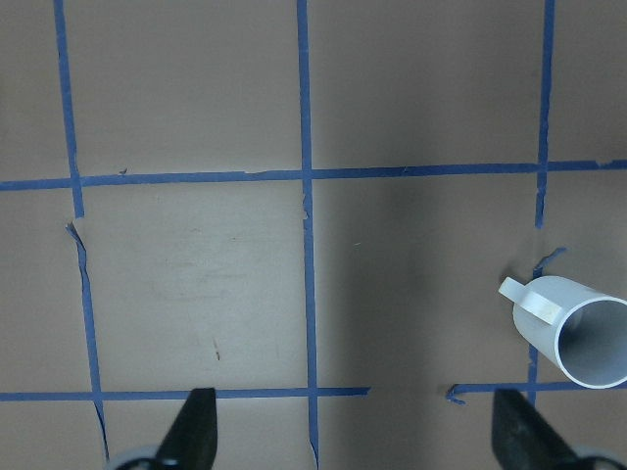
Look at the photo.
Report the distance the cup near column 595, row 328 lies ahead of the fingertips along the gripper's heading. 0.287 m
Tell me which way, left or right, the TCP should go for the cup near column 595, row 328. Right
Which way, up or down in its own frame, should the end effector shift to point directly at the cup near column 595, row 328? Down
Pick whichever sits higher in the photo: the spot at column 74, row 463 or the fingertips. The fingertips
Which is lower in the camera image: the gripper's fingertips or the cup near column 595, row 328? The gripper's fingertips
